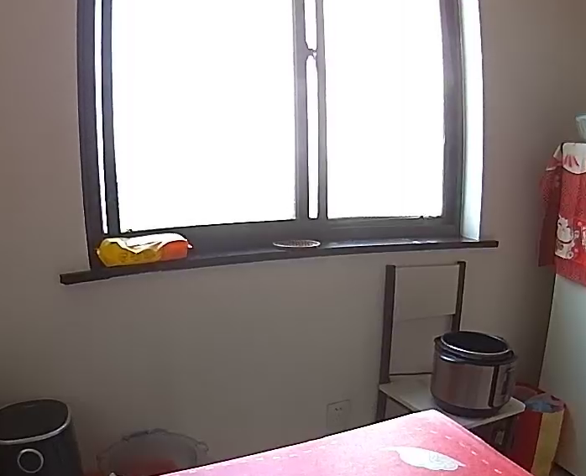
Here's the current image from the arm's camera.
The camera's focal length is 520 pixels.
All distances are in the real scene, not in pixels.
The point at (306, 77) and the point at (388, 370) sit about 105 cm from each other.
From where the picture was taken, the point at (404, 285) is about 178 cm away.
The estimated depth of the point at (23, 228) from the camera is 123 cm.
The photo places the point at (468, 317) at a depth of 195 cm.
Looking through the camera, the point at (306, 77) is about 166 cm away.
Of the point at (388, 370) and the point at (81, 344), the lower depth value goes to the point at (81, 344).
